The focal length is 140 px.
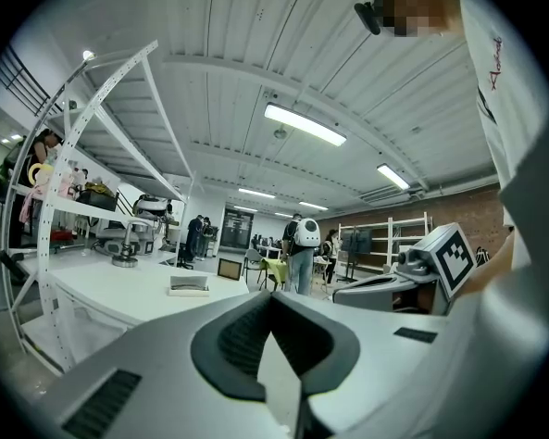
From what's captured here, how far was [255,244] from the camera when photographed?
4504 mm

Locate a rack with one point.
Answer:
(48,226)

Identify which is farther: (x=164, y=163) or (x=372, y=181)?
(x=372, y=181)

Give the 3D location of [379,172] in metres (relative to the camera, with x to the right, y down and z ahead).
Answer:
(2.499, -1.109, 2.831)

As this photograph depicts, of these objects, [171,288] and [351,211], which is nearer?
[171,288]

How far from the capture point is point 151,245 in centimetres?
130.0

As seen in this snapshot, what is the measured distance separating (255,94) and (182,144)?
2.101 metres

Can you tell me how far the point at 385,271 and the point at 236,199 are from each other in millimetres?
4822

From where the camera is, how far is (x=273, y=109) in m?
1.410

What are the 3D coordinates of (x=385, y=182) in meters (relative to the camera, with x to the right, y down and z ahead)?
(2.979, -0.974, 3.156)

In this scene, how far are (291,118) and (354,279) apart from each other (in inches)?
170.22

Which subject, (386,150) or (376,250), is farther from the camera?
(376,250)

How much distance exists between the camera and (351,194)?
394.1cm

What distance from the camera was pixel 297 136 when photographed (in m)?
2.309

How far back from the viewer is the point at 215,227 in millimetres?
4627

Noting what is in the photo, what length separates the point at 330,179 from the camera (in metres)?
3.611

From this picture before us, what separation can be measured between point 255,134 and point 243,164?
3.901 feet

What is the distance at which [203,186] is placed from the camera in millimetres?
4581
